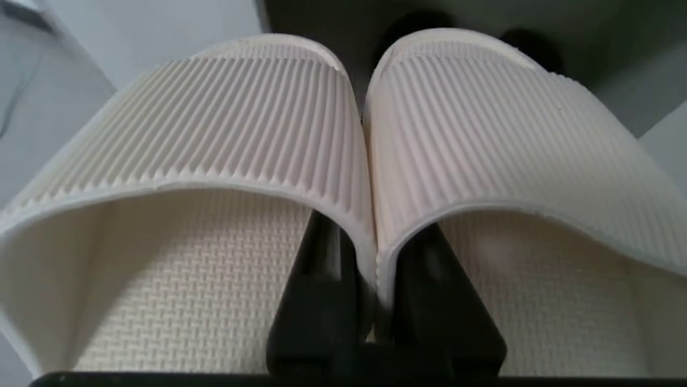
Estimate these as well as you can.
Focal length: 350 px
what depth is the spot at pixel [26, 175] at
(A) 87.5 centimeters
(B) 297.3 centimeters
(C) 161.3 centimeters
Answer: A
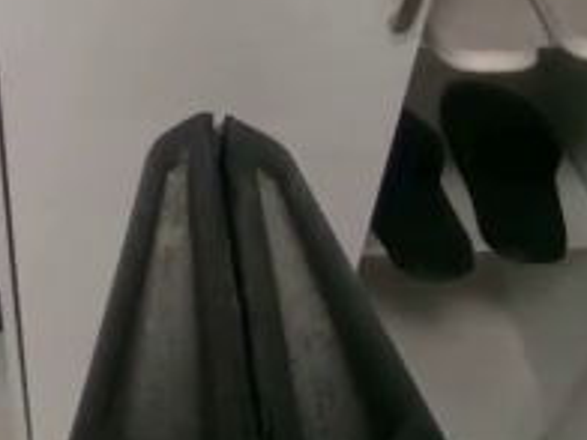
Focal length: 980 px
what depth is the spot at pixel [384, 88] at
(A) 94.3 centimeters
(B) 60.5 centimeters
(C) 38.8 centimeters
Answer: B
